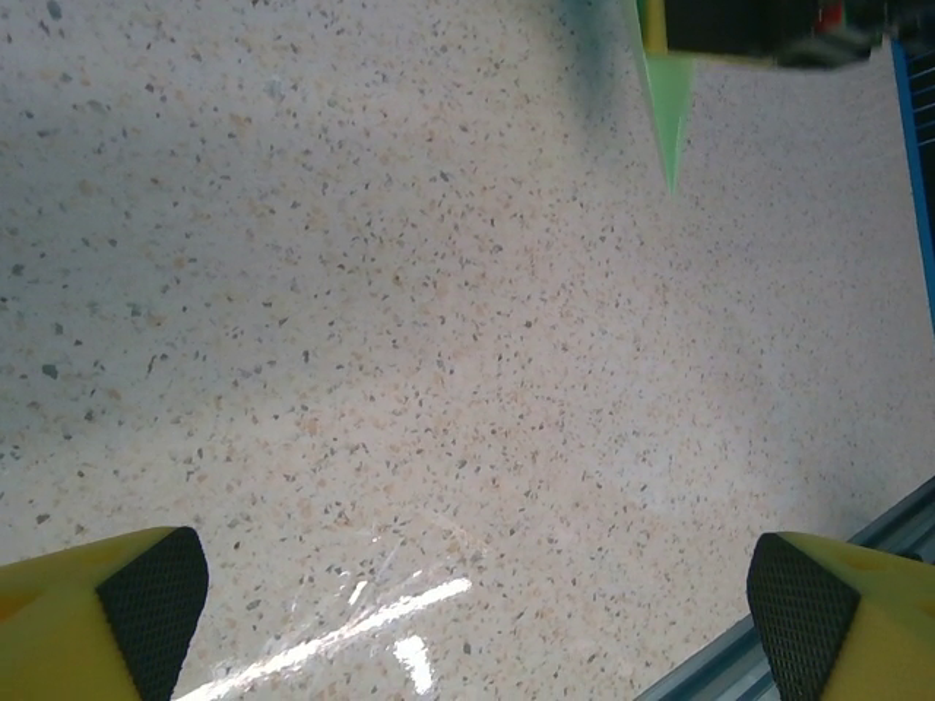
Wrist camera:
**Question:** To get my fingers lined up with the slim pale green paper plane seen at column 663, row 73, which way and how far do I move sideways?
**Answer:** Maybe 8.1 centimeters to the right.

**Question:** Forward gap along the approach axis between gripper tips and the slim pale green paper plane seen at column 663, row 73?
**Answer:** Something like 21.1 centimeters.

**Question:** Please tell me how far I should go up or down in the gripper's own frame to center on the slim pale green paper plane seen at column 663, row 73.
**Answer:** Jog 6.8 centimeters up.

